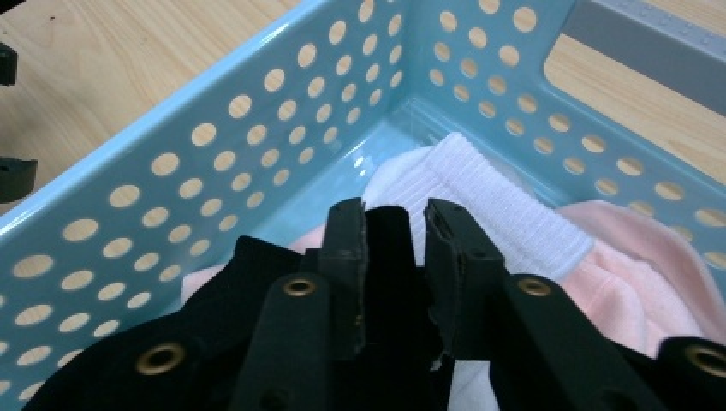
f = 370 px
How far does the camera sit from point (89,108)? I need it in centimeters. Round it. 22 centimeters.
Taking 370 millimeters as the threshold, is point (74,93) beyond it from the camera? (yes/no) No.
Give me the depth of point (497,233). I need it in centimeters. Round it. 14 centimeters.
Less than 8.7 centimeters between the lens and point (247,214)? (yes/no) No.
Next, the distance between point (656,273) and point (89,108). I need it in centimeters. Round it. 30 centimeters.
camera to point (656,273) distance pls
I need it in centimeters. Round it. 14 centimeters.
